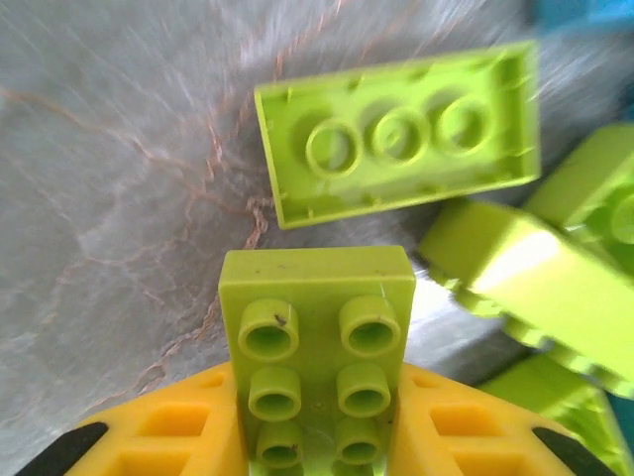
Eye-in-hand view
Tell me how much more distant the point at (364, 179) is than the point at (464, 412).
about 2.6 cm

Tell me how much more distant the point at (218, 222) is than the point at (293, 447).
about 2.6 cm

Between the point at (334, 287) and the point at (364, 179), how far is it?
about 4.1 cm

How far into the scene is the point at (334, 287), counting from the camera?
about 6.2 cm

